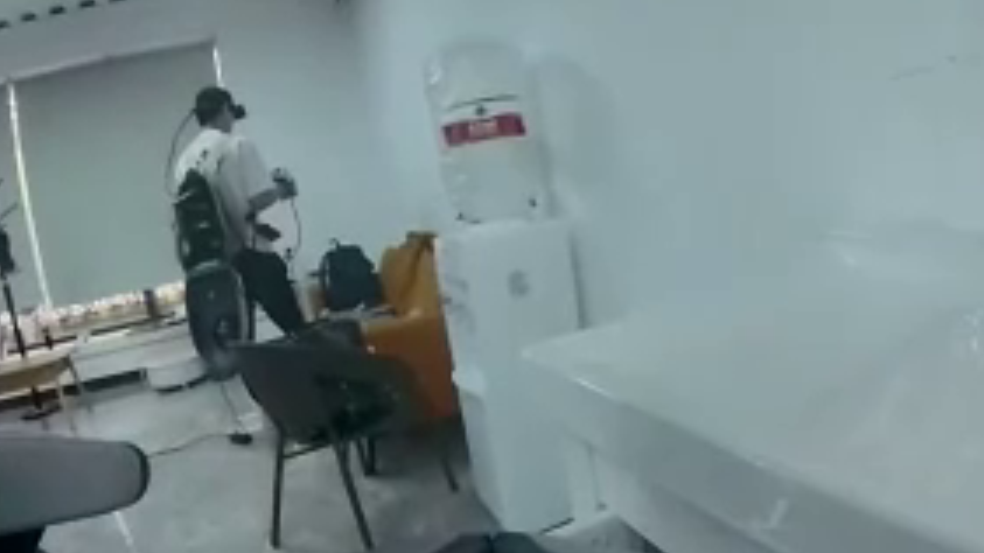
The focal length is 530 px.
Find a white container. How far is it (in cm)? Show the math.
Position in the image: (488, 152)
Opposite edges: (470, 39), (500, 219)
Apparent size = √((500 - 470)² + (219 - 39)²) = 182 px
Physical size ≈ 46.0 cm
Depth = focal length · physical size / apparent size = 530 · 46.0 / 182 = 134.0 cm
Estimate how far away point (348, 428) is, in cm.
136.0
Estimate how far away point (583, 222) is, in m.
1.31
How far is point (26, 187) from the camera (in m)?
3.04
